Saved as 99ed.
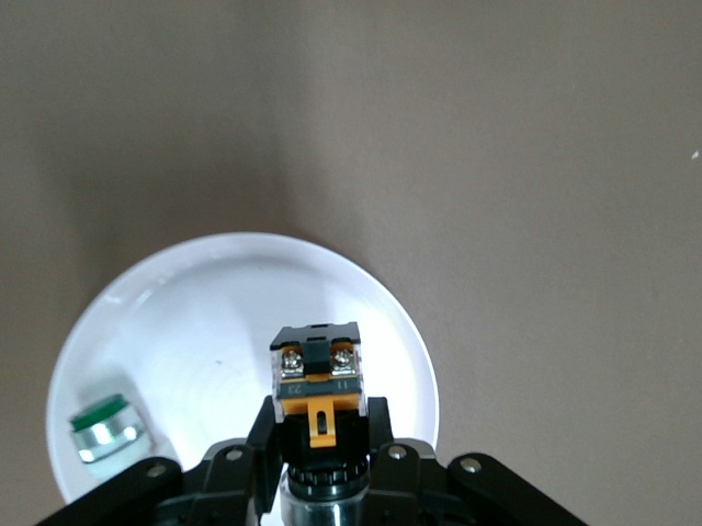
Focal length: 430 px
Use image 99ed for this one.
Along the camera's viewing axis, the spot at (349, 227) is 0.220 m out.
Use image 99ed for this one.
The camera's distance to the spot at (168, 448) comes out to 0.210 m.
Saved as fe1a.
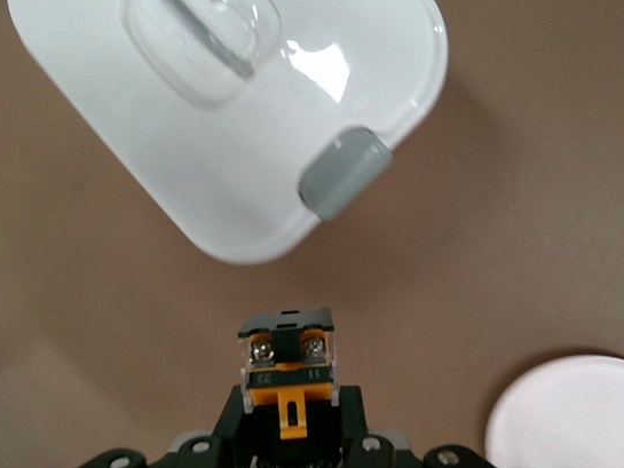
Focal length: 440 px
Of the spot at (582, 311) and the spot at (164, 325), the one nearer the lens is the spot at (582, 311).
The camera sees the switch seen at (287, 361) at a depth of 0.128 m.
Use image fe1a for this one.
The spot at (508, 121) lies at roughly 0.410 m from the camera.
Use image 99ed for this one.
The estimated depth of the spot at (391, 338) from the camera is 0.218 m.
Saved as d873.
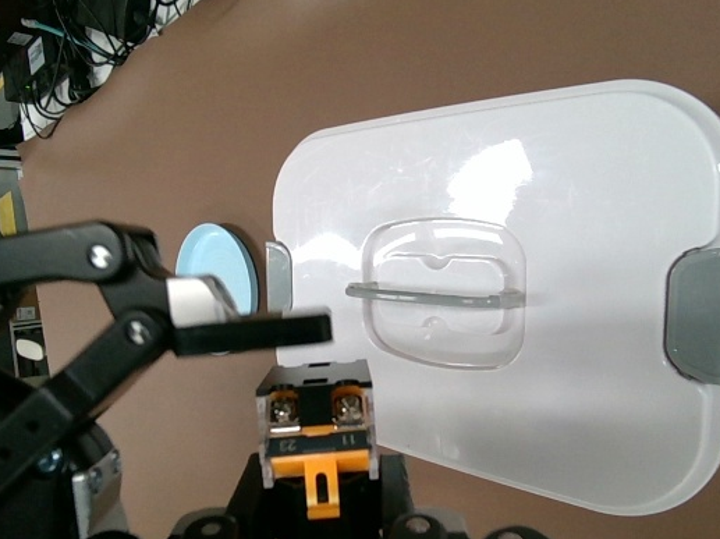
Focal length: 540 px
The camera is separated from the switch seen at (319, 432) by 0.124 m.
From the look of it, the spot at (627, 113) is 0.272 m from the camera.
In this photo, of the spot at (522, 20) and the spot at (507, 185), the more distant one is the spot at (522, 20).
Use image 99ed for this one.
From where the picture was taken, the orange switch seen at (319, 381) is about 0.130 m away.
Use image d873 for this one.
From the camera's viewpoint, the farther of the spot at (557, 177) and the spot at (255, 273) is the spot at (255, 273).
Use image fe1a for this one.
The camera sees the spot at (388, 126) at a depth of 0.289 m.
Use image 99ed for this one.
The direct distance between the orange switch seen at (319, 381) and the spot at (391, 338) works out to 0.093 m.
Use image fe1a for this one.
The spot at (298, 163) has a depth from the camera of 0.306 m.
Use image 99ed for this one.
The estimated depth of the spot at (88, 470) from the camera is 0.186 m.
